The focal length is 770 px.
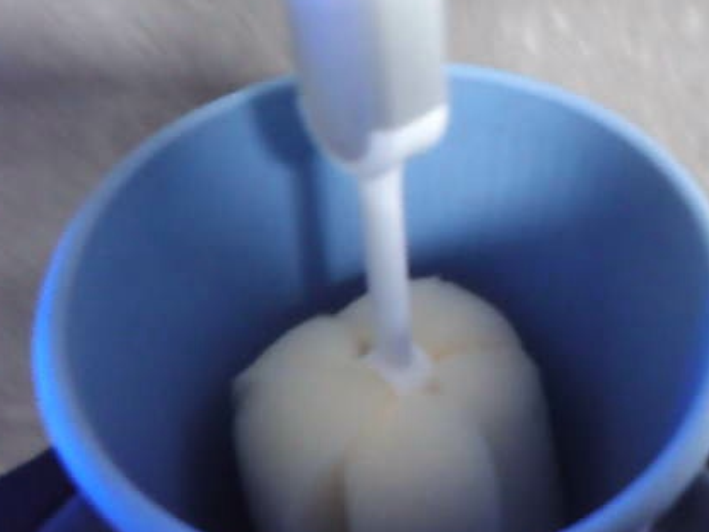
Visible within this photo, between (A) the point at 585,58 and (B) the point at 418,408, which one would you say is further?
(A) the point at 585,58

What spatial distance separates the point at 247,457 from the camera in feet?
0.387

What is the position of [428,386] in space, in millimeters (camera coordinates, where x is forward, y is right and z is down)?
(115, 11, 18)

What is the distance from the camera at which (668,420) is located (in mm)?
87

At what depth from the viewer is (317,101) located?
0.325 ft

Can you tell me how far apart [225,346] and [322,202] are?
2.7 centimetres

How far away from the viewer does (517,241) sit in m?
0.119

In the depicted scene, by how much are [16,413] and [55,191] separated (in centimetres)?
5.0

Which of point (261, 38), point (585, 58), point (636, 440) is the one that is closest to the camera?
point (636, 440)

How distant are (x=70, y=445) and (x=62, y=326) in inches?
0.52

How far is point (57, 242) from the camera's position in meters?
0.167

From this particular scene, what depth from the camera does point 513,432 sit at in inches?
4.52

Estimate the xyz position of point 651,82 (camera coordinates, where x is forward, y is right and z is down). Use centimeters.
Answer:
(30.1, 11.9, -7.4)

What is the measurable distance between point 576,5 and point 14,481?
22.7cm

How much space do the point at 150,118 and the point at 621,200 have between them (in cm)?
11.0

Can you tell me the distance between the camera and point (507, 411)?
11.6 centimetres

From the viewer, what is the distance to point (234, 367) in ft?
0.406

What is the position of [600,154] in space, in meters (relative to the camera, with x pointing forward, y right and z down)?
(0.099, 0.032, -0.015)

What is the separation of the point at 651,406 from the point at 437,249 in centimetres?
4.5

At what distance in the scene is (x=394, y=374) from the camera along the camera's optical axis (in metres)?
0.116

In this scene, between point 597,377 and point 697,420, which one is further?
point 597,377

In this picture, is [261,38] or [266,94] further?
[261,38]

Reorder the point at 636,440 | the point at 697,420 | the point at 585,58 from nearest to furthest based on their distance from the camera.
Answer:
the point at 697,420
the point at 636,440
the point at 585,58
